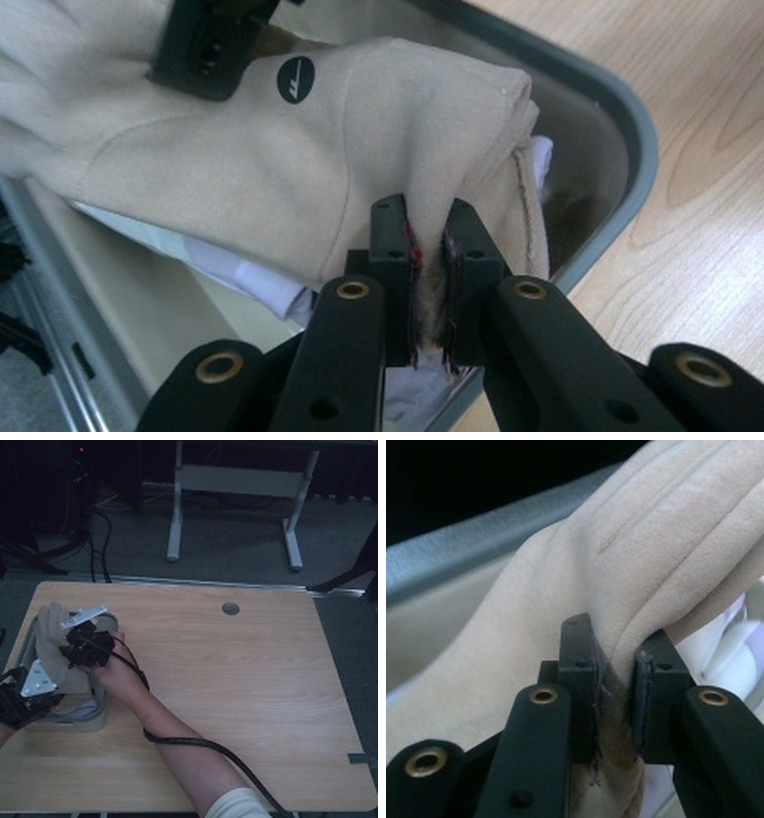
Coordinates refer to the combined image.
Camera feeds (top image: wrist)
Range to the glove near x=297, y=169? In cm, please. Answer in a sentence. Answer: Along the camera's viewing axis, the glove near x=297, y=169 is 11.6 centimeters out.
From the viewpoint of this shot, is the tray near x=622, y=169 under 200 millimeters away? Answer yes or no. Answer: yes
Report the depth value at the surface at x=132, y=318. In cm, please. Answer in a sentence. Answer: The z-distance from the camera to the surface at x=132, y=318 is 16.9 centimeters.
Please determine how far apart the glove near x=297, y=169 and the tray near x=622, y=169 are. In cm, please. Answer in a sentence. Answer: The actual distance between the glove near x=297, y=169 and the tray near x=622, y=169 is close to 10.3 centimeters.
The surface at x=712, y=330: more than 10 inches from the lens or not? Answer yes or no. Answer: no
